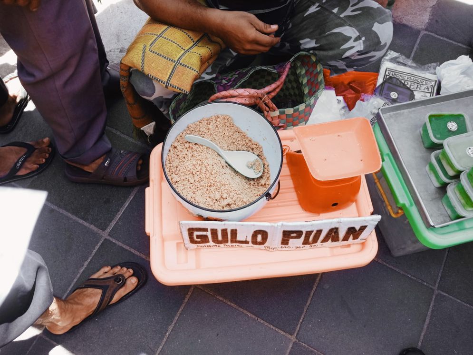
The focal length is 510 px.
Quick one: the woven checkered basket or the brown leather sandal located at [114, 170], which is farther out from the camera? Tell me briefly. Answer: The brown leather sandal is more distant.
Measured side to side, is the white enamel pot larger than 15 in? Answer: No
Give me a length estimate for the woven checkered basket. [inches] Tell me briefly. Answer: Around 13.8 in, longest side.
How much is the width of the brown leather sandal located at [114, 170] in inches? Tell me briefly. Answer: Best guess: 3.8 in.
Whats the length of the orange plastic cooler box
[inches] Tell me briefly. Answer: Probably 18.3 in.
